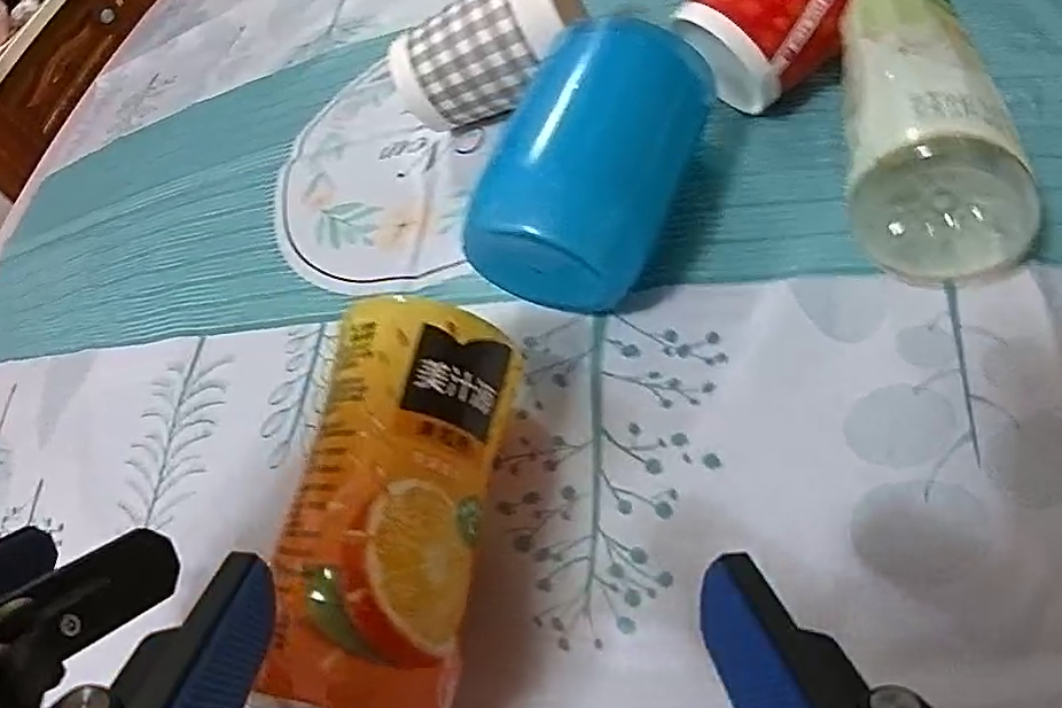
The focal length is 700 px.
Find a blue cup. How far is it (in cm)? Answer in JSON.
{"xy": [584, 165], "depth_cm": 21.8}
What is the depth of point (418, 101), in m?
0.31
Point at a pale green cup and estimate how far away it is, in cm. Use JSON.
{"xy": [934, 148], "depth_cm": 16.2}
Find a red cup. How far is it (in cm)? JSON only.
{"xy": [779, 5], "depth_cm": 22.5}
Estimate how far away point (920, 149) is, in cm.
16.3
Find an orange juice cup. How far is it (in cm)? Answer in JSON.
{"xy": [389, 515], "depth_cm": 18.2}
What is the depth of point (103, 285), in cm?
42.2
